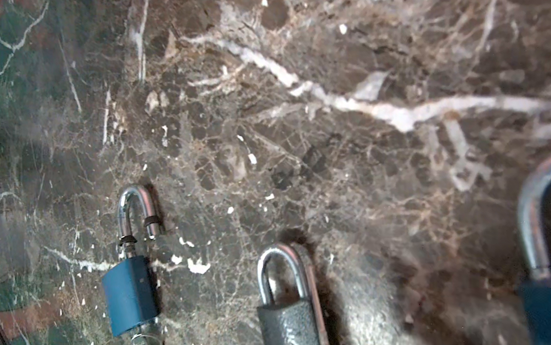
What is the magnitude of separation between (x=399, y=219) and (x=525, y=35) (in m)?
0.061

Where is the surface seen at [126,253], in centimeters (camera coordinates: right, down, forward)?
(-9.8, 5.3, 23.8)

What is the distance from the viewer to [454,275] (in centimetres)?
8.9

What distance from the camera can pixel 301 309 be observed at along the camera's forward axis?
0.118 metres

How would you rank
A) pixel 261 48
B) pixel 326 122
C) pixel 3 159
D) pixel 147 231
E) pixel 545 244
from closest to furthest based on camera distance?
pixel 545 244
pixel 326 122
pixel 261 48
pixel 147 231
pixel 3 159

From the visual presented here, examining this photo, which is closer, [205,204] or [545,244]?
[545,244]

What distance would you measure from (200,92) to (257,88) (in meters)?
0.045

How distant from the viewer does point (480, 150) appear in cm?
8.4

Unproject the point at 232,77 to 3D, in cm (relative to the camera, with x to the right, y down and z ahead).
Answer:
(-1.9, -4.3, 16.4)

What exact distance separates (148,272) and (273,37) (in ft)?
0.538

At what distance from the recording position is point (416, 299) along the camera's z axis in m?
0.097

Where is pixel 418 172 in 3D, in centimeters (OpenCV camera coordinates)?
(4.7, 0.0, 9.7)

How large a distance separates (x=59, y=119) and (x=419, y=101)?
0.357 m

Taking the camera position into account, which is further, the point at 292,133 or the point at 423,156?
the point at 292,133

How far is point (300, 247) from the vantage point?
5.26 inches

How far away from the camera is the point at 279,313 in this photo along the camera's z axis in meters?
0.124

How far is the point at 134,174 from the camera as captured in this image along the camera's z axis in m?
0.241

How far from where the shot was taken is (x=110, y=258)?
0.896 feet

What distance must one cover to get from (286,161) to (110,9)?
204 mm

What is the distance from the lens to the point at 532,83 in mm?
75

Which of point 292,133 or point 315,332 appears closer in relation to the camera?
point 315,332

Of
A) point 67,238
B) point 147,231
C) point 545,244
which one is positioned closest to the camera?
point 545,244

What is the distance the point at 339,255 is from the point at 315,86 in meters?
0.063
